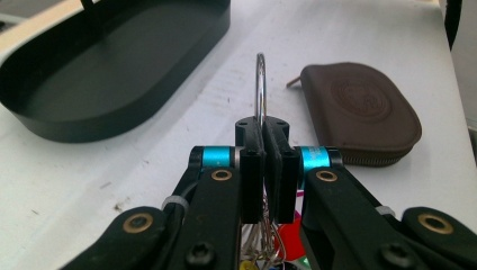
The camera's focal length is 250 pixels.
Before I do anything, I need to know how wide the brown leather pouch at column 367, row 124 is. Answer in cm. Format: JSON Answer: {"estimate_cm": 8.7}
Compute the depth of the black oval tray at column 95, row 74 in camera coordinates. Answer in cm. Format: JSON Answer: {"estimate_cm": 26.2}
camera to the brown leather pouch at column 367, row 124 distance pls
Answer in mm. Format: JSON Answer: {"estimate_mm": 200}
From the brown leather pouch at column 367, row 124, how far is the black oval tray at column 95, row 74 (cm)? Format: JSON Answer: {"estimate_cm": 27.4}
